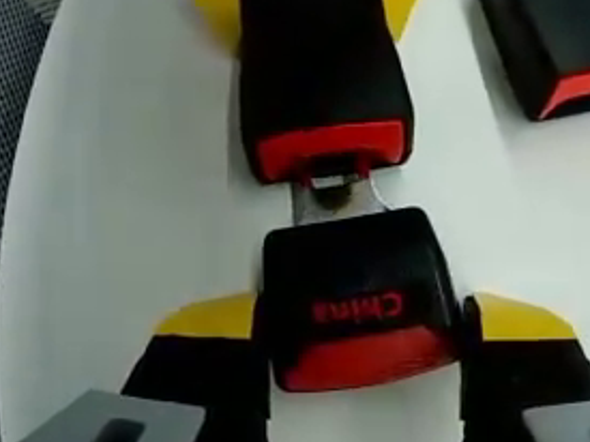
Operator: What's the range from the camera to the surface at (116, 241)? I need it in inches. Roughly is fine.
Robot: 6in
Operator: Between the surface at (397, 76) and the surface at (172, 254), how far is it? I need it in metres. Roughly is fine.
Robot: 0.09m
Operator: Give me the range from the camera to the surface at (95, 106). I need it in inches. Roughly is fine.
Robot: 7in
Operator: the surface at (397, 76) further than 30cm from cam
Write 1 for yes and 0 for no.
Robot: 0
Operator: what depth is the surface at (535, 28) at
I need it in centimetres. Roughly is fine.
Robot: 13cm
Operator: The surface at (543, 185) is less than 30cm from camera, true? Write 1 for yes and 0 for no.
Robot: 1
